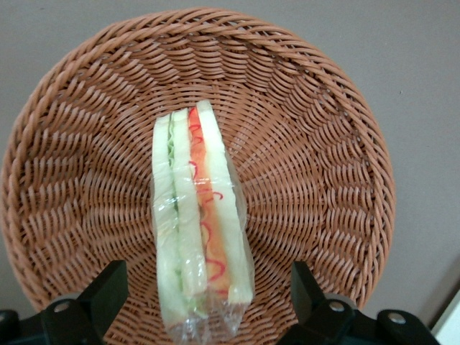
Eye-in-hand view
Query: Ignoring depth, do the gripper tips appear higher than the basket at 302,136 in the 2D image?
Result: No.
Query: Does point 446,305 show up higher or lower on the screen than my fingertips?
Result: Point 446,305 is lower in the image.
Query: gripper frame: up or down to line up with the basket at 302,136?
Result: The gripper should go up.
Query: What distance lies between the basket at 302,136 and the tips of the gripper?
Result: Estimated at 14.2 centimeters.
